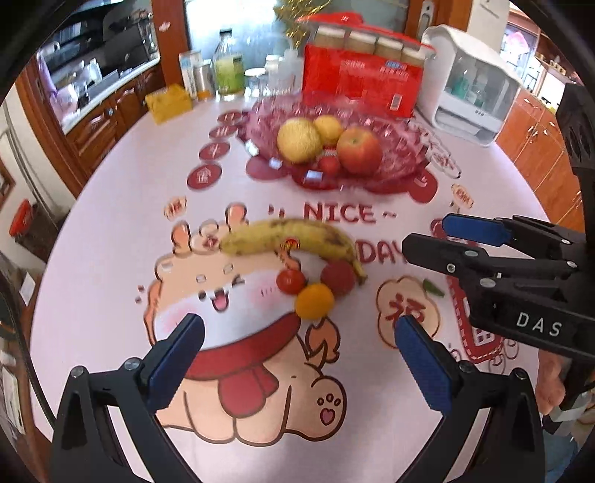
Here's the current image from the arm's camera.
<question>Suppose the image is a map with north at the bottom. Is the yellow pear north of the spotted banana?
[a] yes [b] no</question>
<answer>b</answer>
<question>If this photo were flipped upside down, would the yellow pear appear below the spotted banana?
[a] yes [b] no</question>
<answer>a</answer>
